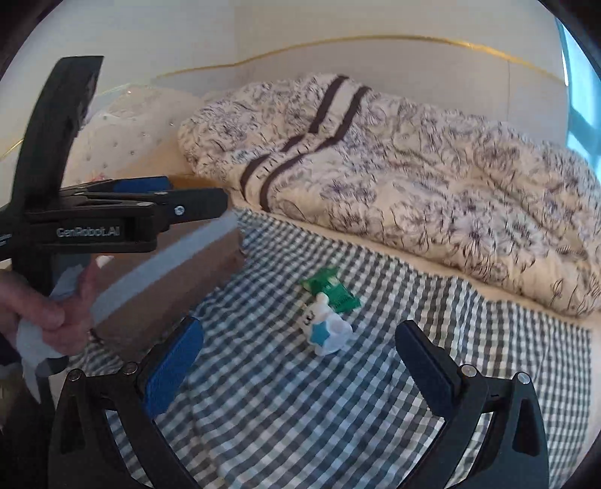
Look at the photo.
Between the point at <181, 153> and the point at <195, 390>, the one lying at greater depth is the point at <181, 153>.
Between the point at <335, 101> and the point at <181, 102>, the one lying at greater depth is the point at <181, 102>.
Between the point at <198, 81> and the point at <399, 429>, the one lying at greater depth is the point at <198, 81>.
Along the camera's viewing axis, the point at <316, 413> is 0.195m out.
